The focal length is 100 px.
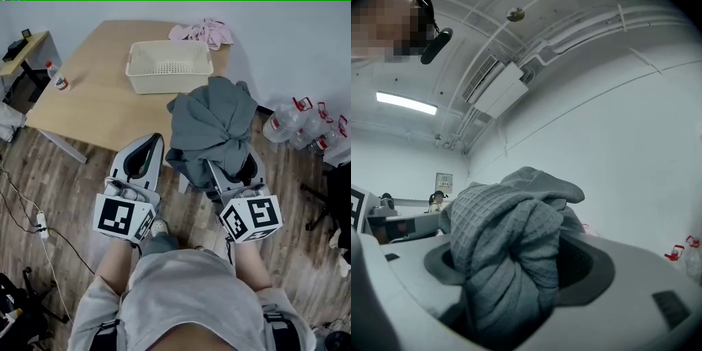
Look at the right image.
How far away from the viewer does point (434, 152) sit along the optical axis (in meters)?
2.265

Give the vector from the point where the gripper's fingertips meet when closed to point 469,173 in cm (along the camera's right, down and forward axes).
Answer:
(-173.8, -13.5, 279.1)

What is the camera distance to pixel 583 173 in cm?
103.0

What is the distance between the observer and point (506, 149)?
73.53 inches

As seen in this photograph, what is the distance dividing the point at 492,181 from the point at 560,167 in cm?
137.3

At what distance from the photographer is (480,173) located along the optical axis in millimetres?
2414

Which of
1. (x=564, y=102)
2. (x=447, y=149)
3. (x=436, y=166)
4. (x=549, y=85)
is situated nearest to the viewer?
(x=564, y=102)

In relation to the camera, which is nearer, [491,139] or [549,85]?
[549,85]

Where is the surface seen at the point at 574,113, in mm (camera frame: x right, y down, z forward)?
(602, -764, 1137)

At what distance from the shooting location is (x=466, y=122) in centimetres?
202.8

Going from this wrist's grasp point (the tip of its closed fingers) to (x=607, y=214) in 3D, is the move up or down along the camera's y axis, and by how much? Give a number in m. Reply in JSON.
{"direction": "down", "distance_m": 0.301}

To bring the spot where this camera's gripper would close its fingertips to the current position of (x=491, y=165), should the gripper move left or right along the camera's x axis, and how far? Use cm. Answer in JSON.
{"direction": "left", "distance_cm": 71.4}

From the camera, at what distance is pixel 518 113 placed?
184.7 cm

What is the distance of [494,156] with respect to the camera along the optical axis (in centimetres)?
210.9

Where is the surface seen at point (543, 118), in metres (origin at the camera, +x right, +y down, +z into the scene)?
(0.258, -0.829, 1.422)

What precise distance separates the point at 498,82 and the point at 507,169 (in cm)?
142.7

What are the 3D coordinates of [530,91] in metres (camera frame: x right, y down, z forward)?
(0.109, -1.644, 1.723)

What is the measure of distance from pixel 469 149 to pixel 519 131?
6.589 ft

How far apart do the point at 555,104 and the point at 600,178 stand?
3.930 feet

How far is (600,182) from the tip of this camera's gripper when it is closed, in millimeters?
1096

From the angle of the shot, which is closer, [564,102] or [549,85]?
[564,102]

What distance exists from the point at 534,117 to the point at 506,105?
0.584m

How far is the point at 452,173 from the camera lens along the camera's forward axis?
256.4 cm

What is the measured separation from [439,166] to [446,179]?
1.425 ft

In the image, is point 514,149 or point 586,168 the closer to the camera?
point 586,168

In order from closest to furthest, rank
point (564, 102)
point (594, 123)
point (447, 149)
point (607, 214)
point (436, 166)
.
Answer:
point (607, 214) → point (594, 123) → point (564, 102) → point (436, 166) → point (447, 149)

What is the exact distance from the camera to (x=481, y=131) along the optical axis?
7.642 ft
